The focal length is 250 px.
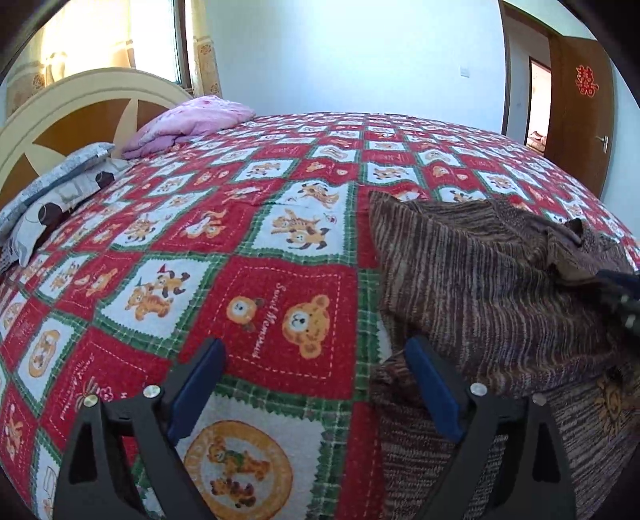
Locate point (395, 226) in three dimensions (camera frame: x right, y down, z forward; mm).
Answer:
(59, -33, 167)

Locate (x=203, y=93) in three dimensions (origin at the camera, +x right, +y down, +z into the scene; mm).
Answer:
(-712, -1157, 1145)

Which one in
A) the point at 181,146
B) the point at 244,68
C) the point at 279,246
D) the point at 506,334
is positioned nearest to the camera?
the point at 506,334

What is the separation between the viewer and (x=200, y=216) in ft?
0.777

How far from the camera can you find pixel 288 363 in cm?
11.2

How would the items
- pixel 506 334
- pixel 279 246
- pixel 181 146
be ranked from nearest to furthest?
pixel 506 334
pixel 279 246
pixel 181 146

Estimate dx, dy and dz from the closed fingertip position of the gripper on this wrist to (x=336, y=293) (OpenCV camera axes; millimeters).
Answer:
(14, -22, 15)

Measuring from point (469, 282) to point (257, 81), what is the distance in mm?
2104

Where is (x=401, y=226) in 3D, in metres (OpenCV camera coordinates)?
(0.063, -0.032, 0.164)

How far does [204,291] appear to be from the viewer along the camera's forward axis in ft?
0.493

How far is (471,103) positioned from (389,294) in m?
2.290

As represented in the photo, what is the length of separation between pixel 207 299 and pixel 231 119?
1044 millimetres

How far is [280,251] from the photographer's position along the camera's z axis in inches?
7.17

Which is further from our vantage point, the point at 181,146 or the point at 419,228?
the point at 181,146

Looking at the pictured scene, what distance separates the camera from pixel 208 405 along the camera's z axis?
93 millimetres

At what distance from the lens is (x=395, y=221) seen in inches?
6.65

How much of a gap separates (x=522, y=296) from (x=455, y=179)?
0.244 metres

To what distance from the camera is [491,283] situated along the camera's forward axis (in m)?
0.122

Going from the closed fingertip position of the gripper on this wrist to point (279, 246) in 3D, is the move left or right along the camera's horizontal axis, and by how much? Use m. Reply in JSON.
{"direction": "left", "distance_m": 0.026}

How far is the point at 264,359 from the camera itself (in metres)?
0.113

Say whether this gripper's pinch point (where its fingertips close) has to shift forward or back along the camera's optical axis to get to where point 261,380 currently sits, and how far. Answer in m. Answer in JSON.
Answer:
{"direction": "back", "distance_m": 0.026}

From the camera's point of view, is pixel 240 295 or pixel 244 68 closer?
pixel 240 295

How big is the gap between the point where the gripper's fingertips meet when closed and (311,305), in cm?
1.8

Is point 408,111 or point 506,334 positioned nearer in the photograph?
point 506,334

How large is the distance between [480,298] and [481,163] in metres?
0.402

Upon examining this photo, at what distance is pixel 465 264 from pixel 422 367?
0.083 m

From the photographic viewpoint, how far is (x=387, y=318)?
0.408 feet
